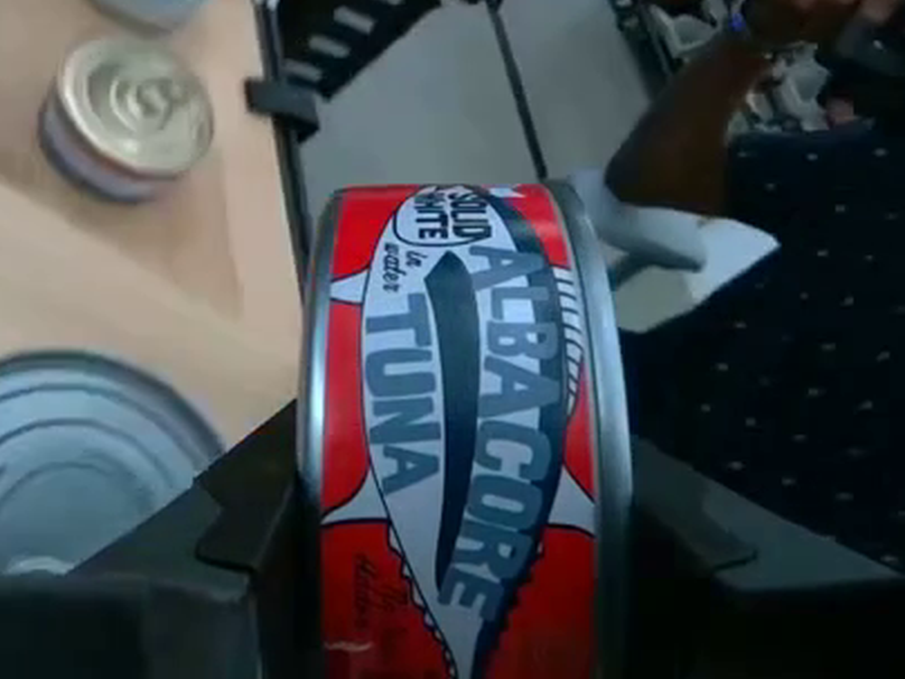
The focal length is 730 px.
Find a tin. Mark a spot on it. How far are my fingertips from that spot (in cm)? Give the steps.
Where the fingertips would meet: at (425, 435), depth ≈ 11.0 cm
Tin: at (464, 431), depth ≈ 7.5 cm
Forward = object depth - fingertip depth = 7.5 - 11.0 = -3.5 cm
Right of the fingertips ≈ 0.1 cm
Down from the fingertips ≈ -0.6 cm
Total distance = sqrt(forward^2 + right^2 + down^2) = sqrt((-3.5)^2 + 0.1^2 + (-0.6)^2) = 3.6 cm
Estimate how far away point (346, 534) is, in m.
0.074
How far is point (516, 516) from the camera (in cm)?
7.3
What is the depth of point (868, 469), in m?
0.694
